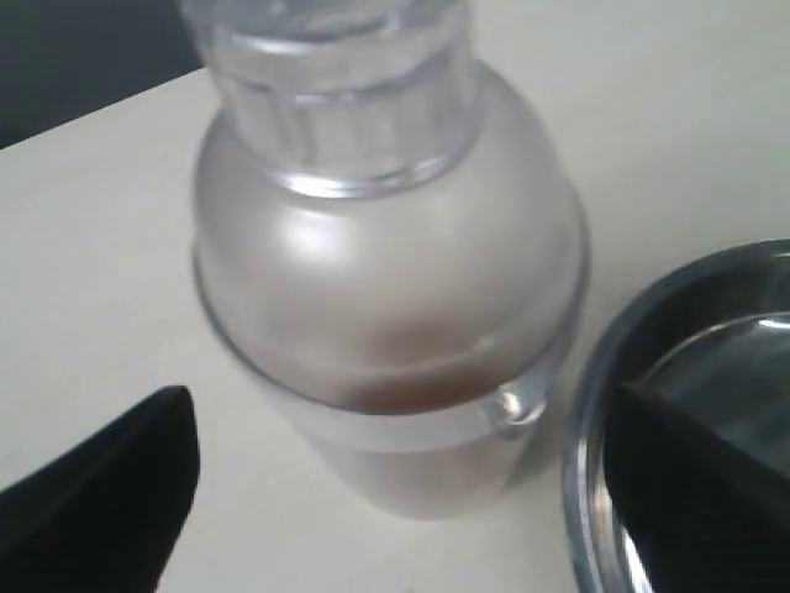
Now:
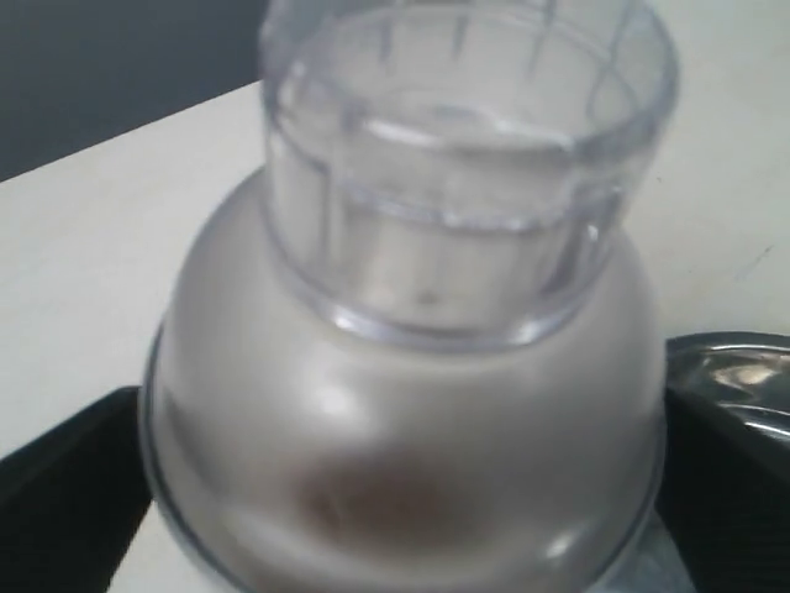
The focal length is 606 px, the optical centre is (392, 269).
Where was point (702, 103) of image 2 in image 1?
out of view
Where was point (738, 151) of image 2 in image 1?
out of view
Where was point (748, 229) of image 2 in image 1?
out of view
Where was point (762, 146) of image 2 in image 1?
out of view
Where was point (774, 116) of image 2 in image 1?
out of view
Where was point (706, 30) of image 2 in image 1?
out of view
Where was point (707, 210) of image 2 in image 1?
out of view
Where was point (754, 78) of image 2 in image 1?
out of view
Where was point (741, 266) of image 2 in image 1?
out of view
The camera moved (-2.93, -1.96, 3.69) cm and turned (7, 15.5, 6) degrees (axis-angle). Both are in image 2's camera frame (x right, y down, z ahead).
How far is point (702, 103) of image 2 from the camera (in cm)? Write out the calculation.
In image 1: out of view, so can't triangulate
Depth: about 44.8 cm
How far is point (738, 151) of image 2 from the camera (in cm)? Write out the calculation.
In image 1: out of view, so can't triangulate
Depth: about 41.3 cm
